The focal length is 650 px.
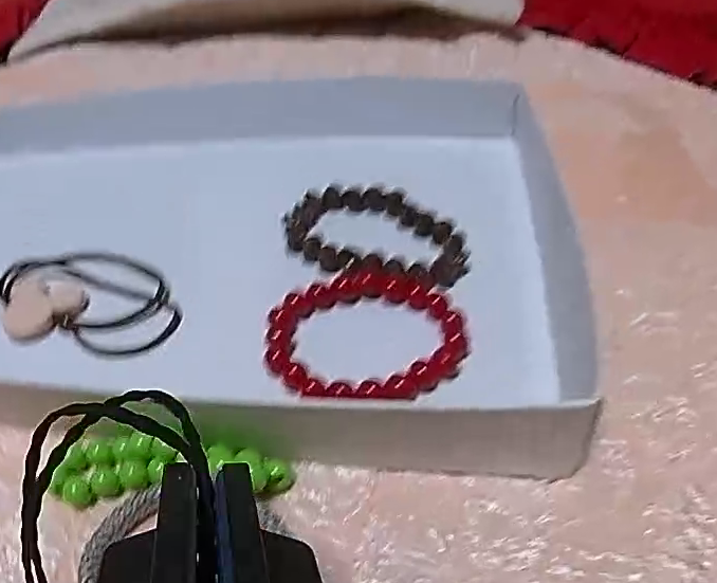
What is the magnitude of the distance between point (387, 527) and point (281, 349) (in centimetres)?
7.2

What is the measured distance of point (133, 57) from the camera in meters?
0.471

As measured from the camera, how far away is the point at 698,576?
0.152 metres

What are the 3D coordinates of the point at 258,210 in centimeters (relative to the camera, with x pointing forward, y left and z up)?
(28.9, 4.4, 3.6)

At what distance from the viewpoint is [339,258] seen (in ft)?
0.819

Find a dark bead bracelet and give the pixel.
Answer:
(374, 224)

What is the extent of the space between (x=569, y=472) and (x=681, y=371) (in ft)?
0.210

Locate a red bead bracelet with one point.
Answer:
[364, 335]

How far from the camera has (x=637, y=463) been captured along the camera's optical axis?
0.182 m

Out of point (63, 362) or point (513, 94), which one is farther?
point (513, 94)

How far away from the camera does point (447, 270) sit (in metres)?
0.243

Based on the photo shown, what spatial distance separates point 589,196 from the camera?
11.33 inches

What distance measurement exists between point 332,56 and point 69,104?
18.3cm

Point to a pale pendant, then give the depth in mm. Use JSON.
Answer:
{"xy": [30, 313], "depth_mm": 232}

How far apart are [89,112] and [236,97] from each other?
0.090m

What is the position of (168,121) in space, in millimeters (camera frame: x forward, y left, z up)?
(342, 102, 95)

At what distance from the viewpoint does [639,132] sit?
335mm

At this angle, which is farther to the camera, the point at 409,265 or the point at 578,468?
the point at 409,265

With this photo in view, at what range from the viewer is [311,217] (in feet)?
0.896

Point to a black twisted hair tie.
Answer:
[32,503]

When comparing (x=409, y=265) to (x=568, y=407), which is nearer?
(x=568, y=407)

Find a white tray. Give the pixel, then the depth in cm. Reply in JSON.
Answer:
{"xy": [570, 246], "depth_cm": 22.1}

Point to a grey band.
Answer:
[115, 526]
